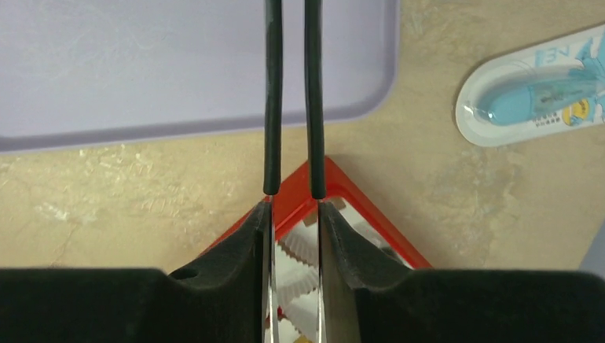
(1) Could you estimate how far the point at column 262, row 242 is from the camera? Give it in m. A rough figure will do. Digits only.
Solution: 0.10
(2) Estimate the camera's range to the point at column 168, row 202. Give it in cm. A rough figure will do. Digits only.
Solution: 27
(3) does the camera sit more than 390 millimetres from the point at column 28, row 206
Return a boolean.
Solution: false
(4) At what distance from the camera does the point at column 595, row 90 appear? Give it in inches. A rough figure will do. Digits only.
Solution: 10
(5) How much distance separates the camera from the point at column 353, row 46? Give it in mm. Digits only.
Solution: 236
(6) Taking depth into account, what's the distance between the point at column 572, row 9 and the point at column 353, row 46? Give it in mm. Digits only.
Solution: 164
